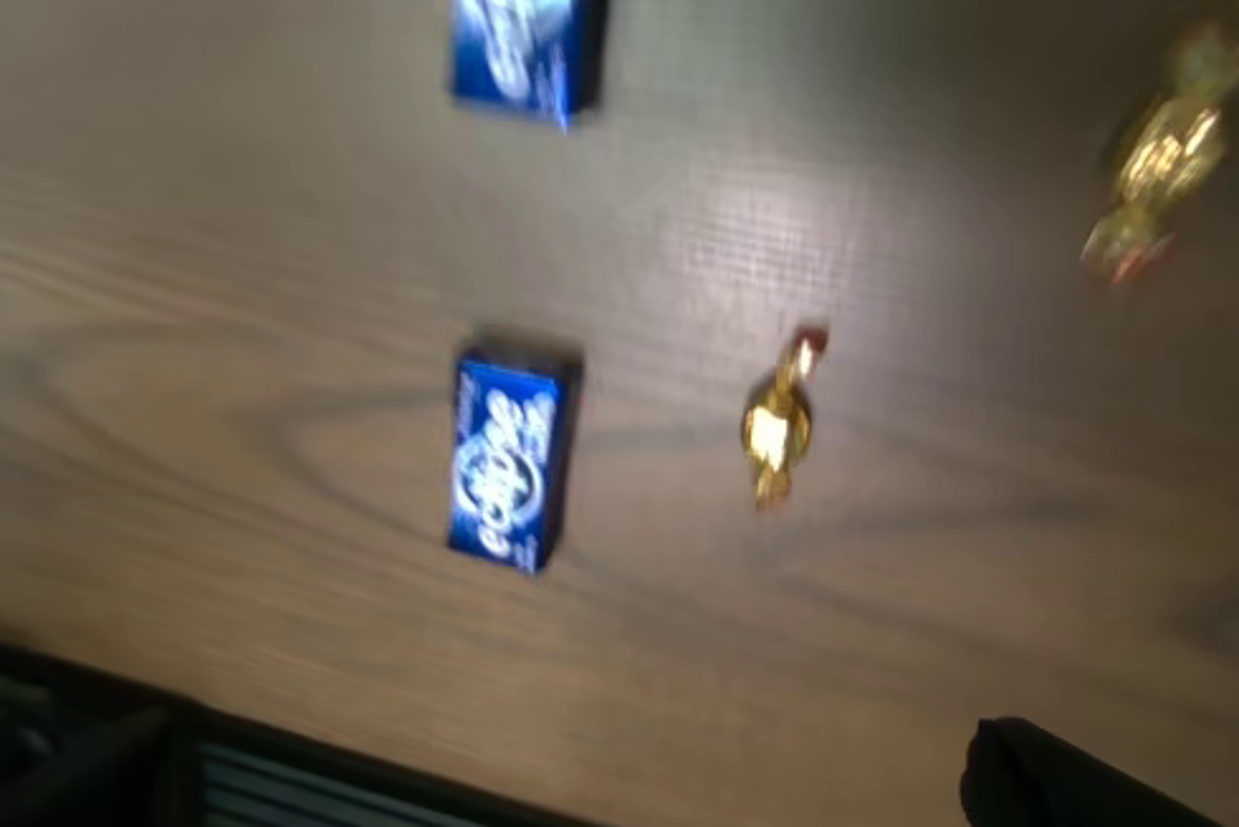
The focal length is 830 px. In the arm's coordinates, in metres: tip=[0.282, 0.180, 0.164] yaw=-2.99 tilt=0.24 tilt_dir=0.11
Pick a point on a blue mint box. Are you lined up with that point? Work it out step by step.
Blue mint box: at (524, 39)
Going straight down, the gripper lands at: (740, 301)
Offset right in the picture ≈ -0.061 m
Offset up in the picture ≈ 0.071 m
Picture right, in the arm's axes = (cos(yaw), sin(yaw)) = (cos(-2.99), sin(-2.99)) = (-0.989, -0.151)
Picture up, in the arm's axes = (-sin(yaw), cos(yaw)) = (0.151, -0.989)
Move = offset right · picture right + offset up · picture up = -0.061 · (-0.989, -0.151) + 0.071 · (0.151, -0.989) = (0.071, -0.061) m
Target = tip + move = (0.282, 0.180) + (0.071, -0.061) = (0.353, 0.119) m
Length of the move = √(0.071² + (-0.061)²) = 0.094 m
Lined up (within 0.02 m)? 0.094 ≥ 0.02, so no
